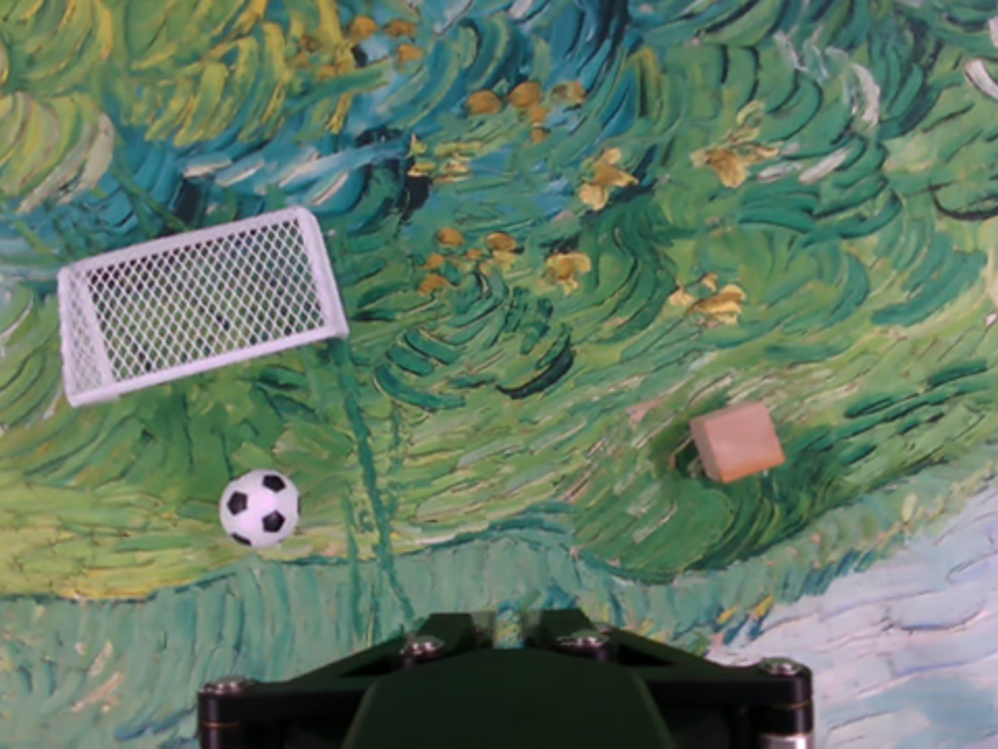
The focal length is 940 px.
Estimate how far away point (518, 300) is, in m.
0.46
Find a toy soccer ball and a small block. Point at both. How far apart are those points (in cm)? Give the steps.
Toy soccer ball: pixel (260, 498), depth ≈ 41.9 cm
Small block: pixel (737, 437), depth ≈ 43.6 cm
Offset across the image ≈ 21.8 cm
Depth offset = 43.6 - 41.9 = 1.7 cm
Straight-line distance = √(offset across the image² + depth offset²) = √(21.8² + 1.7²) = 21.9 cm
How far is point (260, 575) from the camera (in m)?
0.45
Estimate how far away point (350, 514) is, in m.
0.45
